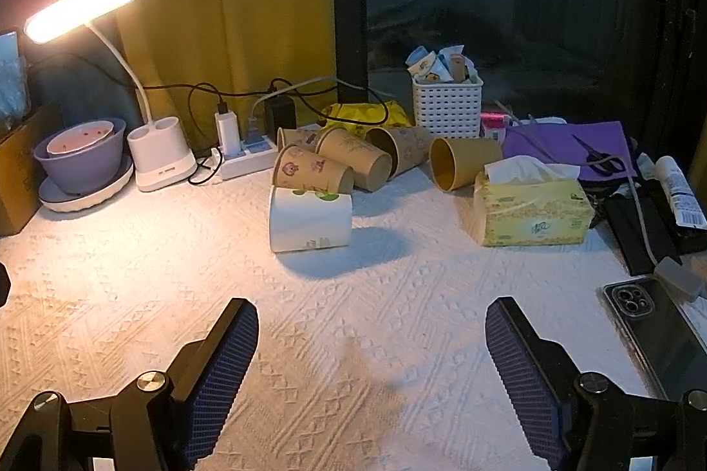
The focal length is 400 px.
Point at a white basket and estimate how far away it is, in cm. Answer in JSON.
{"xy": [446, 108], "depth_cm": 55.3}
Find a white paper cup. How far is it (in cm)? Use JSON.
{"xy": [303, 219], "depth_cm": 37.8}
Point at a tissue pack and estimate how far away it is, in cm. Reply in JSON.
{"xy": [518, 213], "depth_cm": 37.9}
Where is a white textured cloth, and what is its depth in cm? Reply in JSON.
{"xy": [371, 453], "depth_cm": 22.2}
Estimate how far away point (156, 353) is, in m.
0.288
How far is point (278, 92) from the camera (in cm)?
55.5
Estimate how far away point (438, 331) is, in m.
0.314
